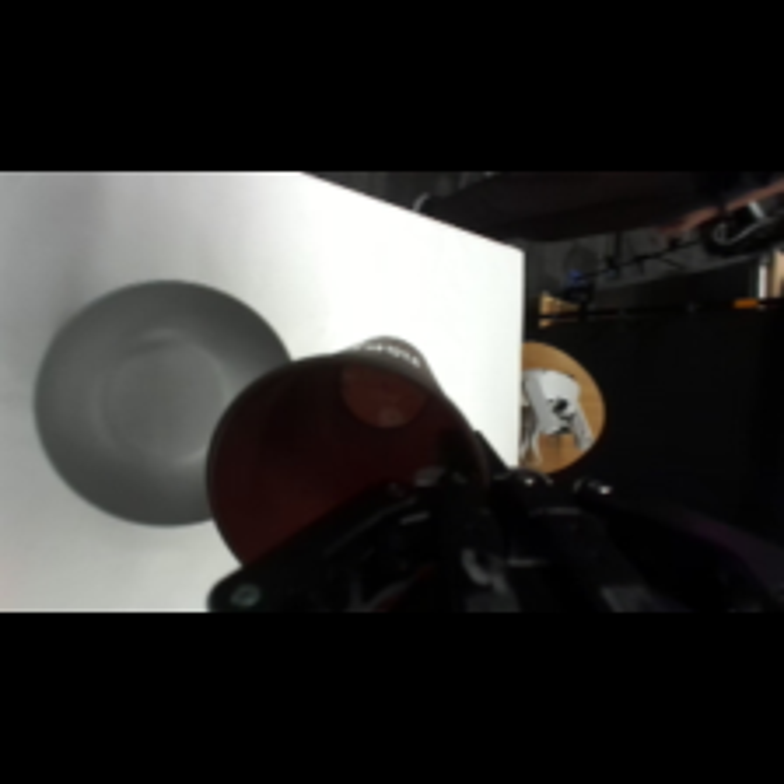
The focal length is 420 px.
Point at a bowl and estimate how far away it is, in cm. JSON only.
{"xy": [131, 393], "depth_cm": 32.3}
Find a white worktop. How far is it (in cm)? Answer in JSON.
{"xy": [404, 281], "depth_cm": 48.7}
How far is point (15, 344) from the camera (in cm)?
28.8
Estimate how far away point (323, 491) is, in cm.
19.5
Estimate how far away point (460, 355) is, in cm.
54.1
